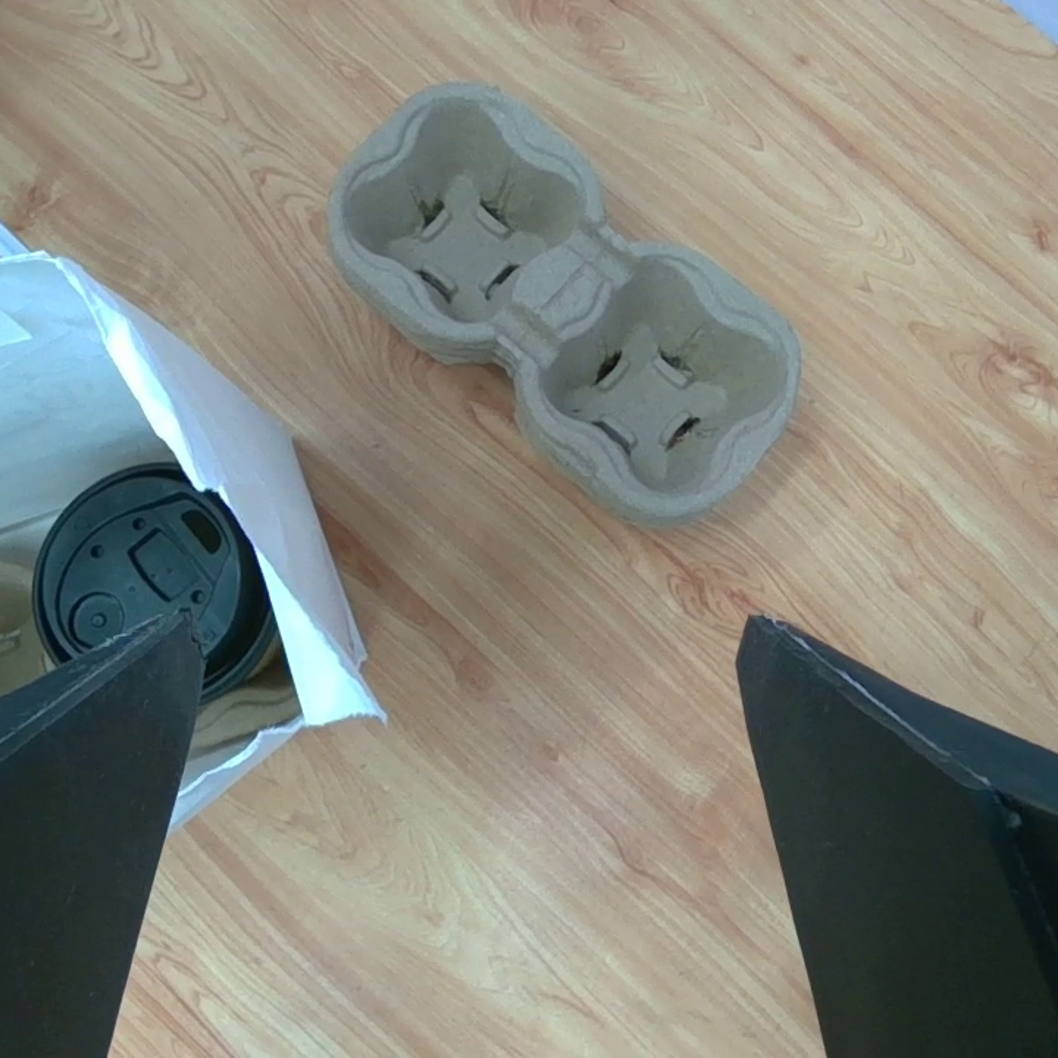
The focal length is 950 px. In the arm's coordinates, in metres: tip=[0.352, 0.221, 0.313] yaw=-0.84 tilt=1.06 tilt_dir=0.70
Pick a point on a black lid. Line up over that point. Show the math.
Black lid: pixel (147, 553)
Where the gripper would land: (451, 673)
Error right in the image ≈ -0.106 m
Error up in the image ≈ 0.040 m
Image right, in the arm's axes = (cos(yaw), sin(yaw)) = (cos(-0.84), sin(-0.84)) = (0.667, -0.745)
Image up, in the arm's axes = (-sin(yaw), cos(yaw)) = (0.745, 0.667)
Move = error right * image right + error up * image up = -0.106 * (0.667, -0.745) + 0.040 * (0.745, 0.667) = (-0.041, 0.106) m
New position = tip + move = (0.352, 0.221) + (-0.041, 0.106) = (0.311, 0.327) m
Distance to move = sqrt((-0.041)^2 + 0.106^2) = 0.114 m
Lined up before the move (within 0.02 m)? 0.114 >= 0.02, so no
